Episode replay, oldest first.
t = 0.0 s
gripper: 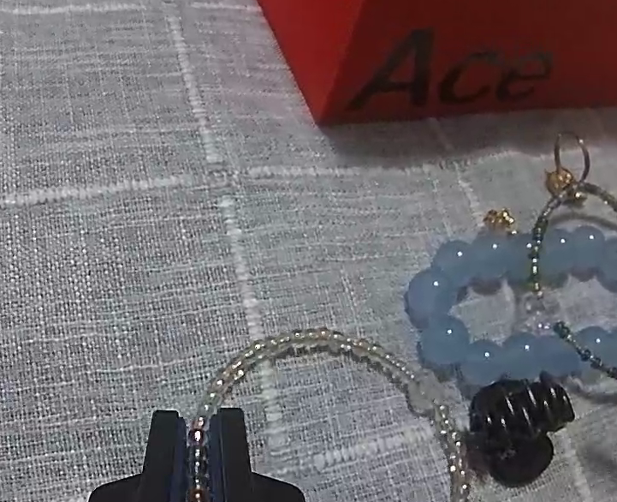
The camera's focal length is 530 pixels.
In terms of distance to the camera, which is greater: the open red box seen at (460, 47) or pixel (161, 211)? the open red box seen at (460, 47)
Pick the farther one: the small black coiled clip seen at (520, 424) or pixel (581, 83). pixel (581, 83)
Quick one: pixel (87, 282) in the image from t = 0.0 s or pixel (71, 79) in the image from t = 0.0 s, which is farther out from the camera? pixel (71, 79) in the image from t = 0.0 s
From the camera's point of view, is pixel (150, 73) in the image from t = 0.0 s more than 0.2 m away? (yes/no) no
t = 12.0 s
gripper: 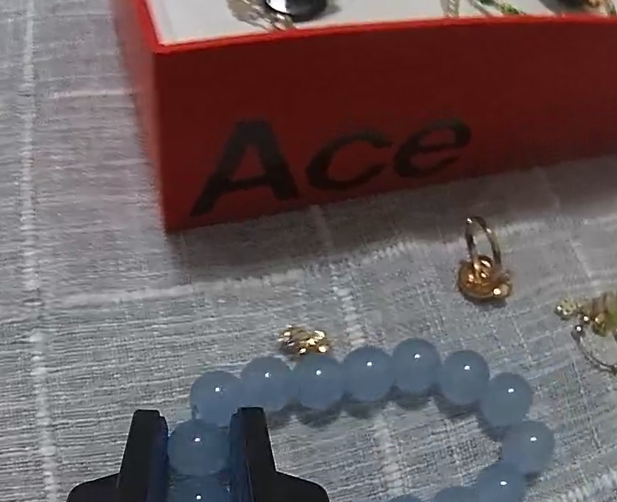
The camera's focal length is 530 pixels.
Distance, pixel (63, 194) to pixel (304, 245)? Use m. 0.06 m
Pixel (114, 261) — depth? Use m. 0.13 m
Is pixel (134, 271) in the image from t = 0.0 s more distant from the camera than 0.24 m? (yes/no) no
